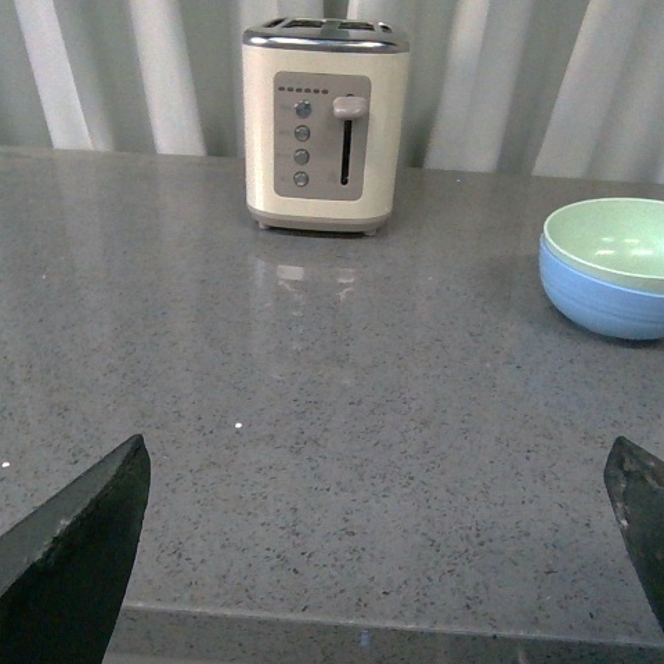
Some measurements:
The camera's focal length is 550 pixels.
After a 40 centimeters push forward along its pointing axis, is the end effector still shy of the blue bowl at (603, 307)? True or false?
false
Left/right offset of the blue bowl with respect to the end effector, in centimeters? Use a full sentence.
The lateral shift required before the jaws line up with the blue bowl is 19.2 centimeters to the right.
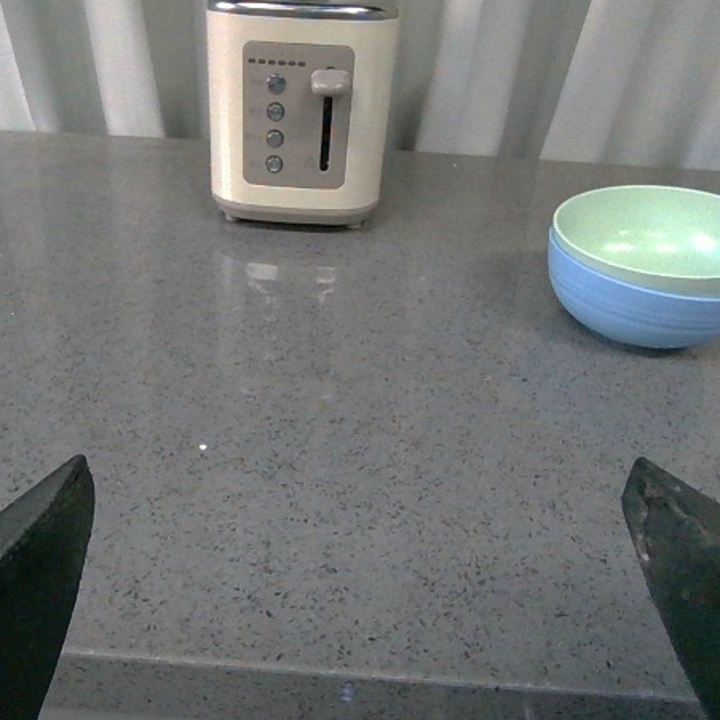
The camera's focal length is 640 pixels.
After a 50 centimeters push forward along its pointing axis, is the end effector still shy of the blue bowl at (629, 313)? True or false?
false
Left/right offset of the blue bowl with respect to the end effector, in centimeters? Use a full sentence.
The lateral shift required before the jaws line up with the blue bowl is 19.6 centimeters to the right.
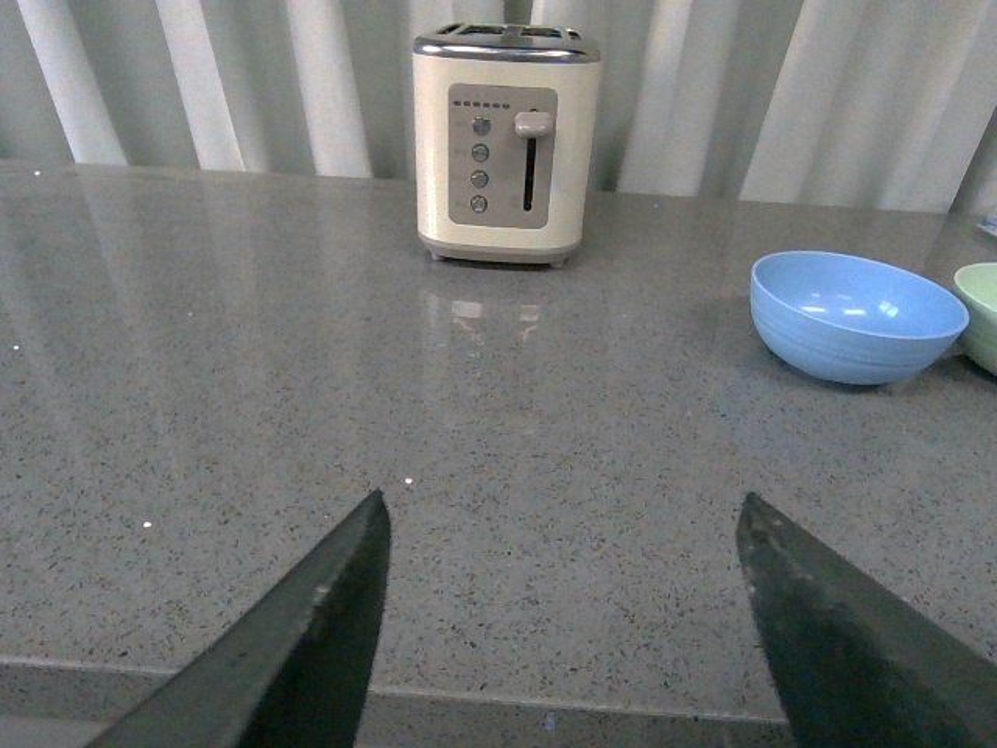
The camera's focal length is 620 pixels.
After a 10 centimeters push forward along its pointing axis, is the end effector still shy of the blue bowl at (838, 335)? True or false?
true
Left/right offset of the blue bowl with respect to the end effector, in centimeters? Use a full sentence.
The lateral shift required before the jaws line up with the blue bowl is 19.6 centimeters to the right.
